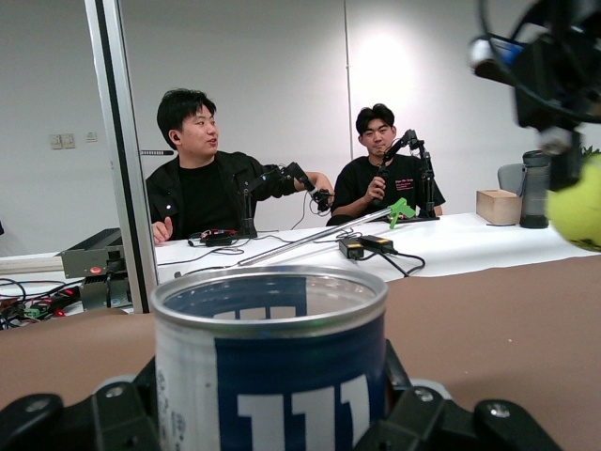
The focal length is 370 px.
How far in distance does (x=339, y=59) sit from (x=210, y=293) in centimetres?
354.2

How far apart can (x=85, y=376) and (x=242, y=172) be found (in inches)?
45.83

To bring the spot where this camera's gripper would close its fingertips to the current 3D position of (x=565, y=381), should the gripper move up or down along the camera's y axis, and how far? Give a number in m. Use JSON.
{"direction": "down", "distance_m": 0.101}

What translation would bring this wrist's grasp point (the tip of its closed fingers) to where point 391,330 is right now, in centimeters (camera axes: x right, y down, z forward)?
(13.7, 8.3, 35.8)

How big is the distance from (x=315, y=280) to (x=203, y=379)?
6.6 cm

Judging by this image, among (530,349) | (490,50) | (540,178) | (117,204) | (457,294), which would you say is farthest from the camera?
(540,178)

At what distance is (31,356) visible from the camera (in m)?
0.506

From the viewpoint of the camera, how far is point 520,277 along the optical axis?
0.697 metres

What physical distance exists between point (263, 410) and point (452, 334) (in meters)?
0.467

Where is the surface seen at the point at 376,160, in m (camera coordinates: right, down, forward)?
(0.357, -0.340, 1.786)

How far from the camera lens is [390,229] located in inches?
48.26

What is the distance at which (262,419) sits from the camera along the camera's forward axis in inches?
3.72

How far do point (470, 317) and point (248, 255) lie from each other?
0.626 metres

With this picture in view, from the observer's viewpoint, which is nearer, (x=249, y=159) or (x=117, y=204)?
(x=117, y=204)

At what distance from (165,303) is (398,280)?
0.644 metres

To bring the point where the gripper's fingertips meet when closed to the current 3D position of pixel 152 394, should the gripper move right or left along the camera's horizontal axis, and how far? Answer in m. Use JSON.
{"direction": "left", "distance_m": 0.038}

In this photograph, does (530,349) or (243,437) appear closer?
(243,437)

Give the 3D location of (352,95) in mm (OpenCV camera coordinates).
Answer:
(459, -1248, 3382)

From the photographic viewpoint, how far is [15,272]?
3.254 feet

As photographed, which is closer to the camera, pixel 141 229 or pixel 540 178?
pixel 141 229

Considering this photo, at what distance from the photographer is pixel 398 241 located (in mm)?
1056

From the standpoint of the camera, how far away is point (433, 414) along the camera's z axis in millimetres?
101

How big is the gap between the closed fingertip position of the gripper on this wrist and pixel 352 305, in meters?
0.051

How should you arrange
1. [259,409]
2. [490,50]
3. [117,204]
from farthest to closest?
[117,204], [490,50], [259,409]

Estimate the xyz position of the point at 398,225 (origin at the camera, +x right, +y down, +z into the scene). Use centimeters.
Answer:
(33.7, -1.2, 128.9)

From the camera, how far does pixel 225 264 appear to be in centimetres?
93.7

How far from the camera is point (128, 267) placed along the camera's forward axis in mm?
582
